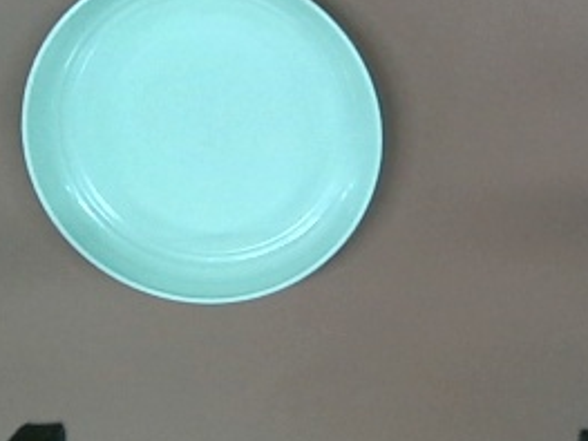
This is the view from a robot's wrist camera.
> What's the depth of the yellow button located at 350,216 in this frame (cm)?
I can't see the yellow button here.
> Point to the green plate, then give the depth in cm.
202,133, 50.8 cm
